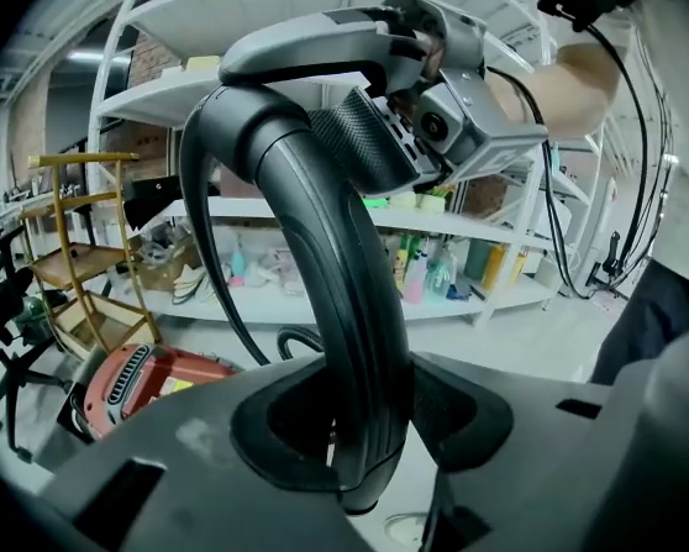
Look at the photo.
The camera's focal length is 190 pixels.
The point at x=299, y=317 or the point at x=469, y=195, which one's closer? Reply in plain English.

The point at x=299, y=317 is the nearer one.

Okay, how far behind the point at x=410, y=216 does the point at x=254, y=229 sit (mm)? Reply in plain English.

588 mm more distance.

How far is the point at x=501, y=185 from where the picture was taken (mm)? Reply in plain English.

Around 1208 mm.

